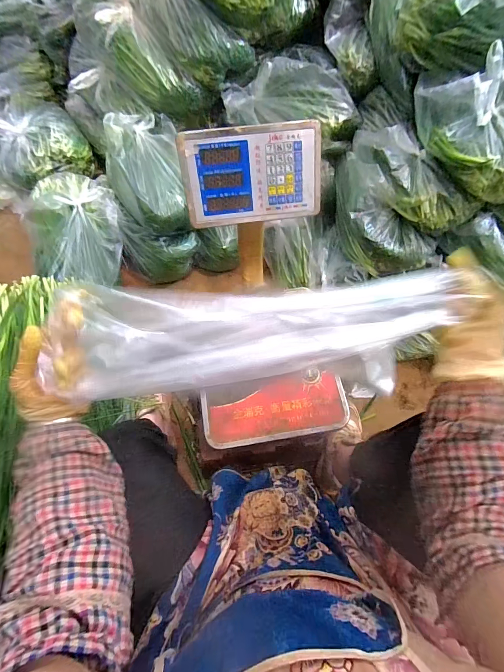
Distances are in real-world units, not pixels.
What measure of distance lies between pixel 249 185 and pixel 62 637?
1.942ft

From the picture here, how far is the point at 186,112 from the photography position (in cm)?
100.4

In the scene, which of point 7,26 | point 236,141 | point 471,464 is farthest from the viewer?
point 7,26

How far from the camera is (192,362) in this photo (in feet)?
1.132

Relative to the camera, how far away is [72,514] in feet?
0.994

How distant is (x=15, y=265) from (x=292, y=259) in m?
0.953

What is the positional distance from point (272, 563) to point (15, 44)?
1.834m

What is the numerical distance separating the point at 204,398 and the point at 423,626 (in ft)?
1.500

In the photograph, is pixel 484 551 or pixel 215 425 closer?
pixel 484 551

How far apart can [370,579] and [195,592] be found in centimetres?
22.1

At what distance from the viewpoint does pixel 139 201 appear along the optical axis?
2.777ft

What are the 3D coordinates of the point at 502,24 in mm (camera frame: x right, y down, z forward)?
(499, -621, 610)

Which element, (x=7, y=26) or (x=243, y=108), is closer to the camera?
(x=243, y=108)

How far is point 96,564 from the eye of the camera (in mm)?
279

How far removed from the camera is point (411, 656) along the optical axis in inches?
8.71

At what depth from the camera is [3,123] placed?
3.362 ft

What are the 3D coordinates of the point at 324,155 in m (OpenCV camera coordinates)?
(0.207, -0.516, 0.874)

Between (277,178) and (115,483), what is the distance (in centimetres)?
52.3

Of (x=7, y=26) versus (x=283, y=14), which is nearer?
(x=283, y=14)

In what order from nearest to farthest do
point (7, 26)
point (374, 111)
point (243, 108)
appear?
point (374, 111)
point (243, 108)
point (7, 26)

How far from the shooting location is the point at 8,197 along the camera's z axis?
1077 mm

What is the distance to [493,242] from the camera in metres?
0.723

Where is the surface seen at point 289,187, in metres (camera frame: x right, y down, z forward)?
(0.067, -0.263, 0.543)
